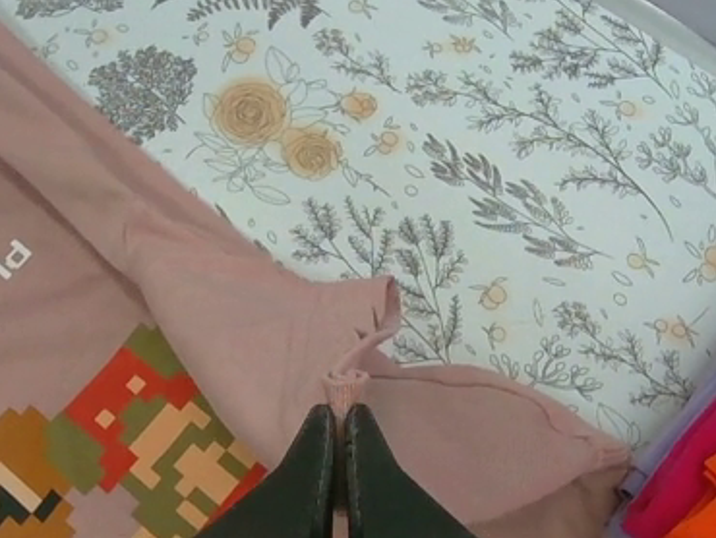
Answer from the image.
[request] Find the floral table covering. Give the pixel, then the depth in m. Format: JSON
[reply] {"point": [504, 144], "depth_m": 0.406}
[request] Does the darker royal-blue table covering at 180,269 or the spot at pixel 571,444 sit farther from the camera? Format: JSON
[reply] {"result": null}
